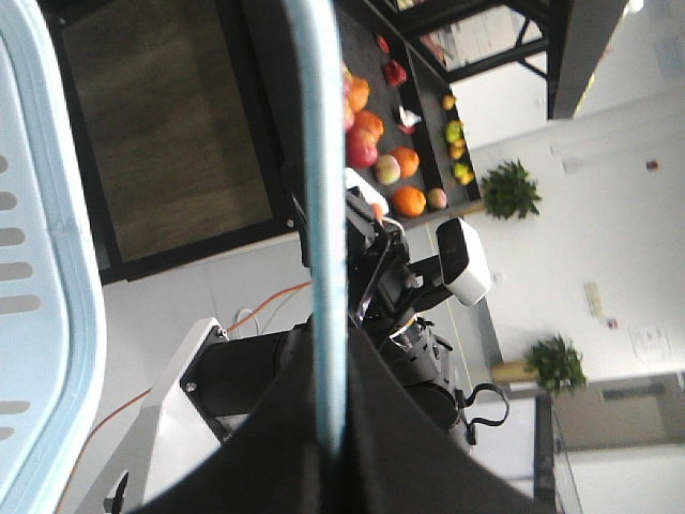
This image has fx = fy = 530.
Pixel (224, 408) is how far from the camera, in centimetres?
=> 54.3 centimetres.
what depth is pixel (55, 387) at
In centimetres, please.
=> 24.1 centimetres.
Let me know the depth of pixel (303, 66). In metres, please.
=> 0.066 metres.
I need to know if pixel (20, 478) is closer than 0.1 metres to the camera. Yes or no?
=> No.
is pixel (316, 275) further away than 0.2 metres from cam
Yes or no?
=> No.
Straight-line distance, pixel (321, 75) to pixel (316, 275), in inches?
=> 1.2 inches.
